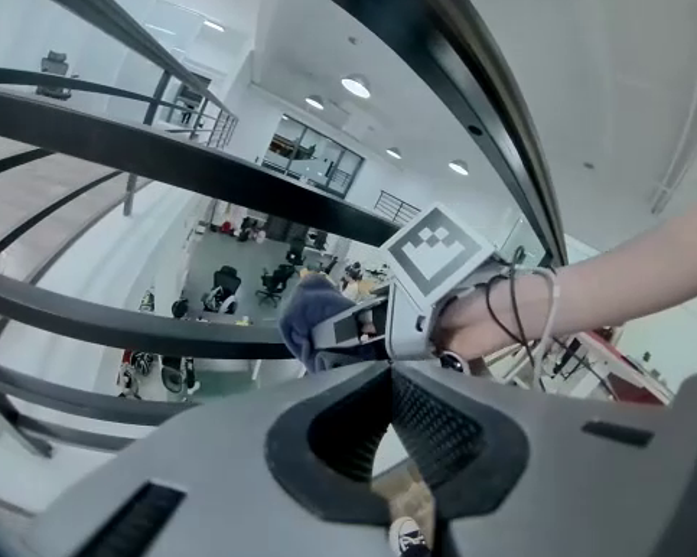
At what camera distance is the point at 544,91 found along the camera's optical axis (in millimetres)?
1679

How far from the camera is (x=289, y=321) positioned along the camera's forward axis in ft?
0.718

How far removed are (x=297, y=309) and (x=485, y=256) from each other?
17.8 cm

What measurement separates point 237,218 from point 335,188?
3.827 meters

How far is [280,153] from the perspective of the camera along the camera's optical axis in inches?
270.59

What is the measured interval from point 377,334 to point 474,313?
0.082 metres

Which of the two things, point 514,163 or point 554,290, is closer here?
point 554,290

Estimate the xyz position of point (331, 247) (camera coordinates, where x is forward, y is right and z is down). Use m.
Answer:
(9.078, -0.735, -1.279)

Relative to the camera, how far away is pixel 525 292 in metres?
0.134

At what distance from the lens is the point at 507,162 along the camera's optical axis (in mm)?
241

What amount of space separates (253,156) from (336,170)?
312.8 centimetres

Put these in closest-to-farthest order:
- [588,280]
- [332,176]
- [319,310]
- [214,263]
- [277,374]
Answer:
[588,280]
[319,310]
[277,374]
[214,263]
[332,176]

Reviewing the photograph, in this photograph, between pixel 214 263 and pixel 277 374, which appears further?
pixel 214 263

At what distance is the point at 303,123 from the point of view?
644.2 centimetres

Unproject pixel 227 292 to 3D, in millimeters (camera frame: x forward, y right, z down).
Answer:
(4088, -2338, 296)

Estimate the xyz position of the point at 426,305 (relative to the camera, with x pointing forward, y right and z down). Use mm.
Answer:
(141, 52, 19)

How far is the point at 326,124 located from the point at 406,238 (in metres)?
8.096

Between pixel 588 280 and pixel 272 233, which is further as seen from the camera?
pixel 272 233

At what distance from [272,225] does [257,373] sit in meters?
5.867

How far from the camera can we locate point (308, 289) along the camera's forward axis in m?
0.238

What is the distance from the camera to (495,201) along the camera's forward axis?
5114 millimetres

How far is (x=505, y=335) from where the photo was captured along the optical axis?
14.3 cm

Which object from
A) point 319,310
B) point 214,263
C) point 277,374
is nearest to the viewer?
point 319,310
